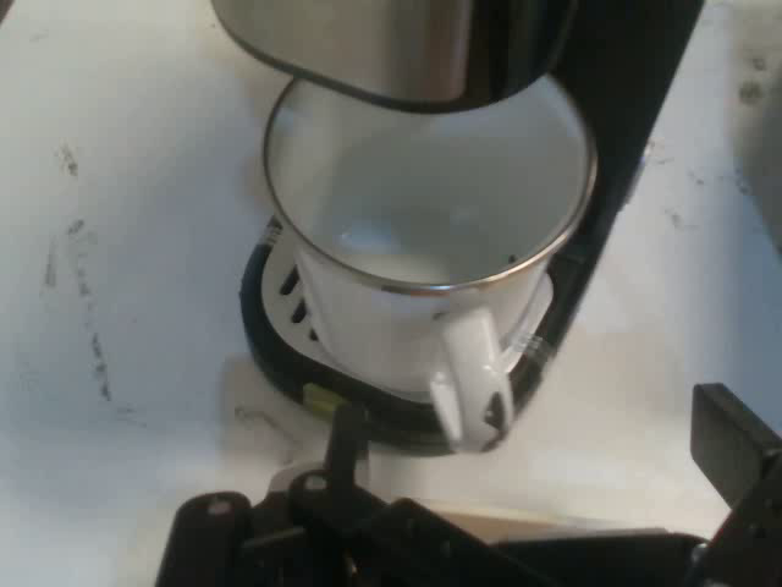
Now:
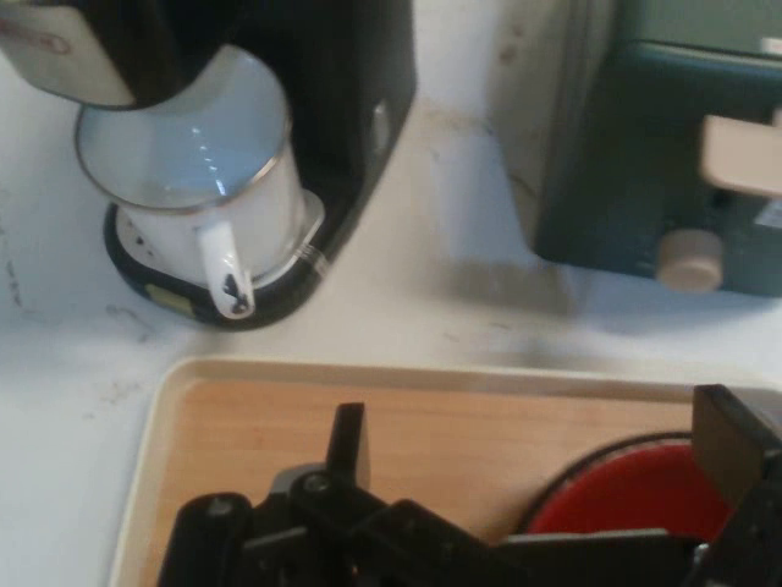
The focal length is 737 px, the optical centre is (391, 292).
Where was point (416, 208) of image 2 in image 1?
[657, 288]
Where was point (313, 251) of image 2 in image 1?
[541, 345]
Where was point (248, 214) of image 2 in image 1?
[514, 295]
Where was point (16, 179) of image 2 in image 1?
[106, 219]
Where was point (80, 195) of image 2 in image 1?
[194, 245]
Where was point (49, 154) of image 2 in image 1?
[152, 188]
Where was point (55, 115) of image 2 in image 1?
[161, 138]
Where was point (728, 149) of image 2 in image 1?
out of view
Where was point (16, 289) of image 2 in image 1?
[103, 375]
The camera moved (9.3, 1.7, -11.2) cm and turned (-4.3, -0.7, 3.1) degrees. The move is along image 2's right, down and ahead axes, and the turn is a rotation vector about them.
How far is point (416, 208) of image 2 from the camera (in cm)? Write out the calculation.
In image 1: (657, 288)
Lens distortion: small
Corrected for the turn = (657, 288) rotated by (4.3, 0.7, -3.1) degrees = (666, 218)
Shift in x = 666 − 416 = 250 px
Pixels from centre = 666 − 391 = 275 px
Depth = (focal length × move right − pixels from centre × move ahead) / shift = (737 × 9.3 − 275 × (-11.2)) / 250 = (6854.1 − (-3080)) / 250 = 9934.1 / 250 = 39.7 cm
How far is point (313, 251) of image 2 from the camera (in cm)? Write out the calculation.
In image 1: (541, 345)
Lens distortion: small
Corrected for the turn = (541, 345) rotated by (4.3, 0.7, -3.1) degrees = (551, 281)
Shift in x = 551 − 313 = 238 px
Pixels from centre = 551 − 391 = 160 px
Depth = (focal length × move right − pixels from centre × move ahead) / shift = (737 × 9.3 − 160 × (-11.2)) / 238 = (6854.1 − (-1792)) / 238 = 8646.1 / 238 = 36.3 cm
